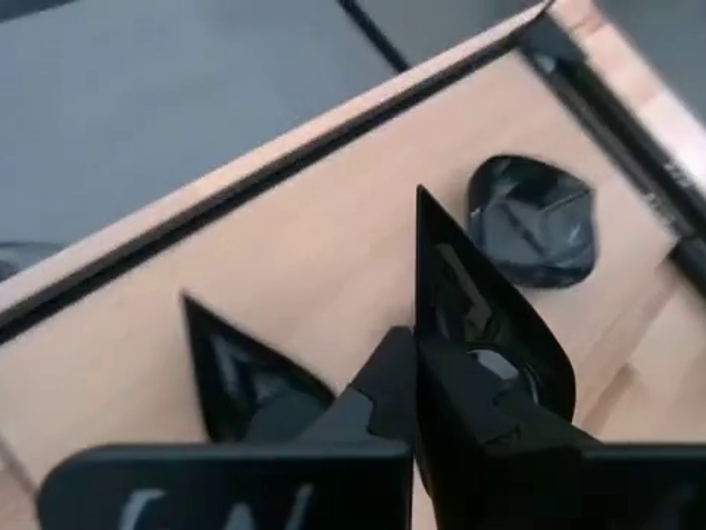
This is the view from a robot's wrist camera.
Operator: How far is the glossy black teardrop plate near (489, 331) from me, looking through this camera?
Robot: About 11.1 cm.
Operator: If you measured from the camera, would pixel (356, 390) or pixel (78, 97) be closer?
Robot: Pixel (356, 390).
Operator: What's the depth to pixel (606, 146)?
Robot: About 41.5 cm.
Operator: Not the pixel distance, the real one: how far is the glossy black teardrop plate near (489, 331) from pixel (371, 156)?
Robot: About 19.5 cm.
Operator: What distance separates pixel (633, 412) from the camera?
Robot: About 34.1 cm.
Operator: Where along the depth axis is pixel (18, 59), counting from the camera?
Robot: About 115.7 cm.
